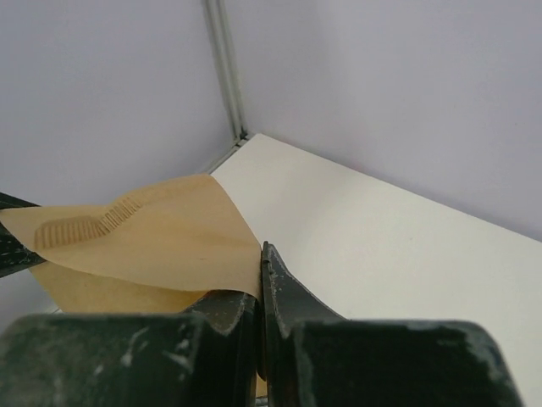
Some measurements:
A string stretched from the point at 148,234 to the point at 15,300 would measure 60 centimeters.
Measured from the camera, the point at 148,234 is 12 centimeters away.
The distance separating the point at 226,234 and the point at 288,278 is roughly 4 centimeters.
